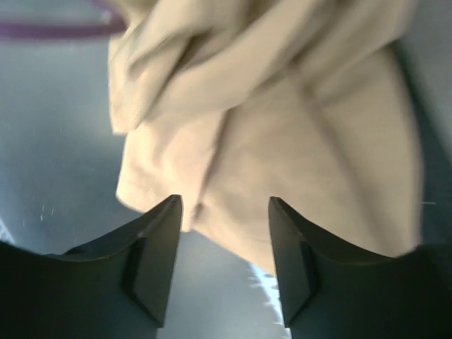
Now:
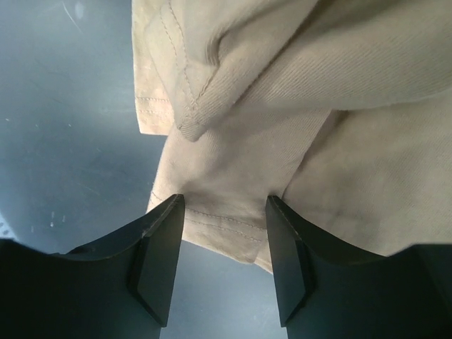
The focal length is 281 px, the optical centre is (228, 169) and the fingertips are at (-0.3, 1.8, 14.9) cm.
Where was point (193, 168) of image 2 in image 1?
[141, 154]
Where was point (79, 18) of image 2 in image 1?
[71, 53]
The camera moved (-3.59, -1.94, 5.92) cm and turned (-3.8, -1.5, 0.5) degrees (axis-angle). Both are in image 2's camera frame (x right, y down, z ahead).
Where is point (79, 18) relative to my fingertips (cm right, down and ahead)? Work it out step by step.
In image 1: (71, 53)
Lens distortion: small, but there's too little parallax to triangulate reliably
Depth by eye: about 17.4 cm
Right of the camera: about -9.4 cm
Down from the camera: about -9.5 cm
From the fingertips = (right, down, depth) - fingertips = (-9.4, -9.5, 17.4) - (-0.3, 1.8, 14.9) = (-9.1, -11.3, 2.5) cm
Between the fingers? no
